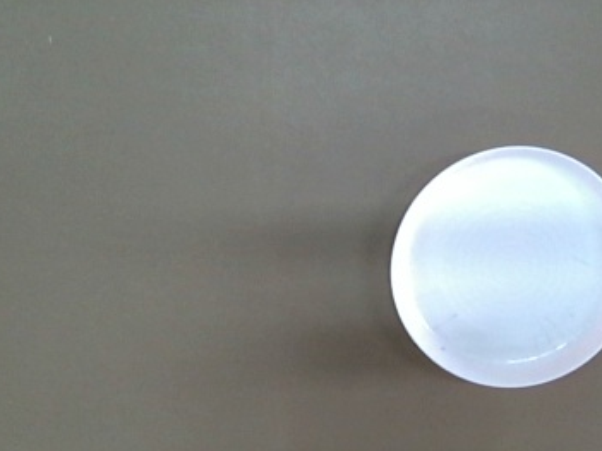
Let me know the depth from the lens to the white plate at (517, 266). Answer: 492 millimeters
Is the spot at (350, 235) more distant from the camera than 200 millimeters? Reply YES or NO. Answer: YES
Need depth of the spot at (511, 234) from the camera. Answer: 489 millimeters
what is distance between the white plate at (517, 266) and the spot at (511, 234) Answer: 26 millimeters
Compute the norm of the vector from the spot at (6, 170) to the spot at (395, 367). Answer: 333 millimeters
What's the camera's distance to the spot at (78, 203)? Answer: 533 millimeters
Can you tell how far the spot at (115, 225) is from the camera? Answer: 532 millimeters
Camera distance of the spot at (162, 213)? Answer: 525 millimeters
